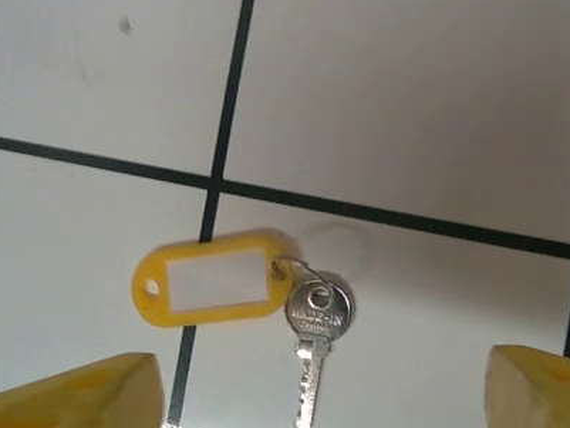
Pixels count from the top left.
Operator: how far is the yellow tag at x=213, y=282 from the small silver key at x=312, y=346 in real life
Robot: about 3.2 centimetres
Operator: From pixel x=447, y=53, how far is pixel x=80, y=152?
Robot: about 11.1 centimetres
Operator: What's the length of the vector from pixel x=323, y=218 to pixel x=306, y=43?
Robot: about 4.8 centimetres
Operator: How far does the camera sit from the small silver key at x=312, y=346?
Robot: about 15.4 centimetres
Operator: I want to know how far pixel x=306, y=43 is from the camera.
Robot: about 15.2 centimetres
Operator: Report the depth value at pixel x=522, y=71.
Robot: about 13.7 centimetres
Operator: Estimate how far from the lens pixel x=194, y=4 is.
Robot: about 16.0 centimetres
